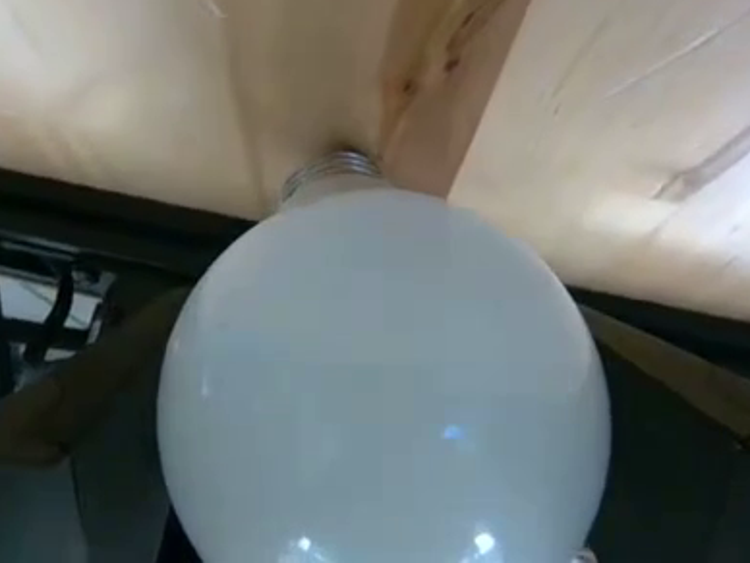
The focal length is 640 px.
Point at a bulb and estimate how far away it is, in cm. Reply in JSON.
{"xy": [383, 401], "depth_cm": 7.1}
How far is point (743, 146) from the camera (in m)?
0.117
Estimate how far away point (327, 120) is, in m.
0.138
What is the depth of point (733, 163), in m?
0.122
